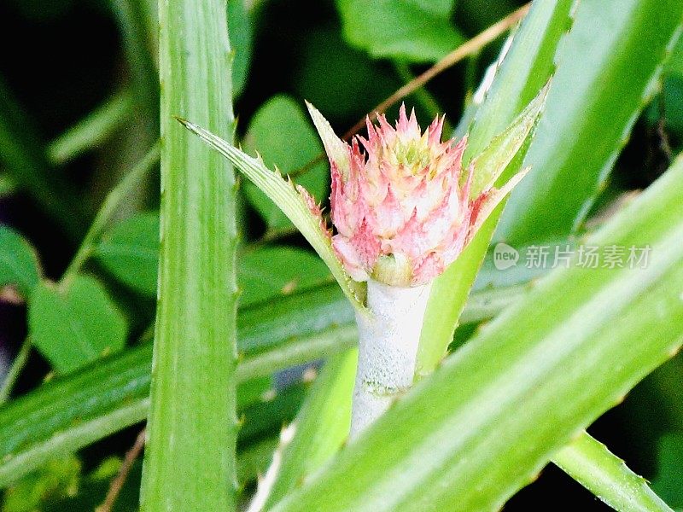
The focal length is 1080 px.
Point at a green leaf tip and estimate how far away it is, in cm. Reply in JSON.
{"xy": [288, 206], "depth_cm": 36.2}
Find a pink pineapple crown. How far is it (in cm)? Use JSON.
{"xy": [403, 200], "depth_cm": 34.9}
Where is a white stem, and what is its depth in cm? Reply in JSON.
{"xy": [387, 350], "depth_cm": 39.5}
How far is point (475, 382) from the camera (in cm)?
38.6
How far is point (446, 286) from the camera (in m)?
0.453
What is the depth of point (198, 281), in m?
0.459
